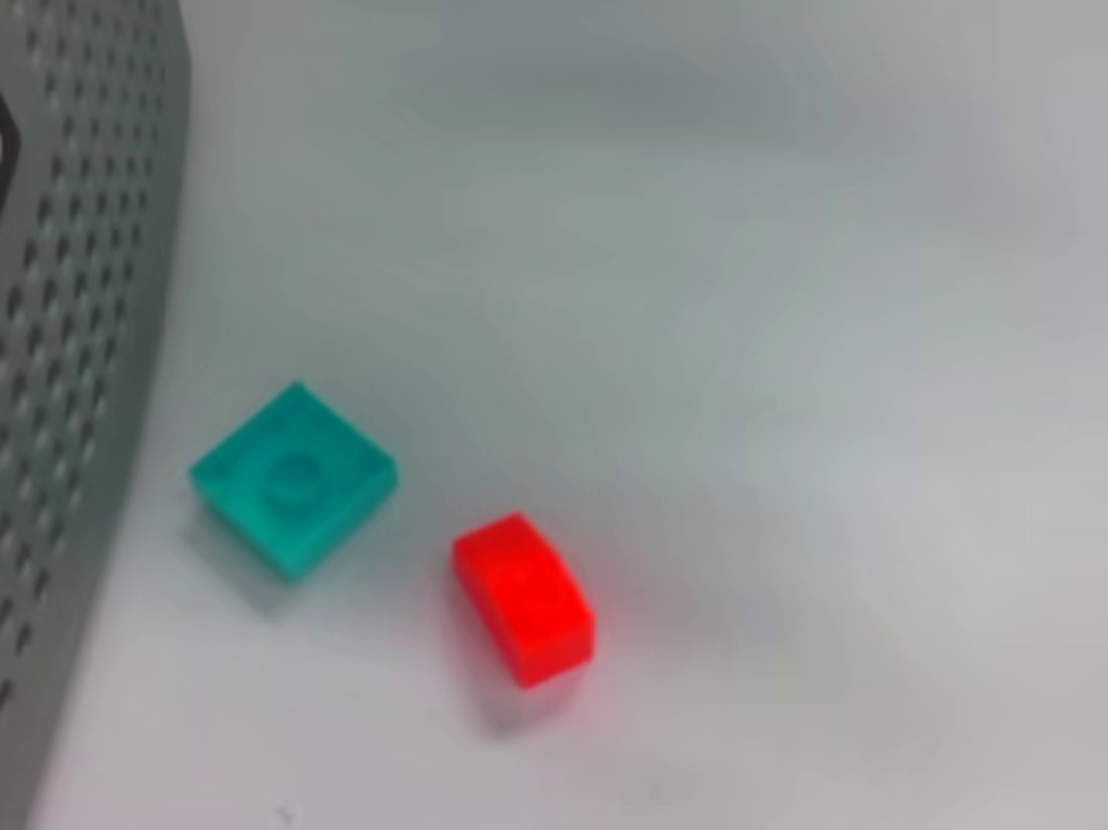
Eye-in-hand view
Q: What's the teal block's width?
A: Close to 34 millimeters.
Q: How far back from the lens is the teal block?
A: Roughly 276 millimeters.
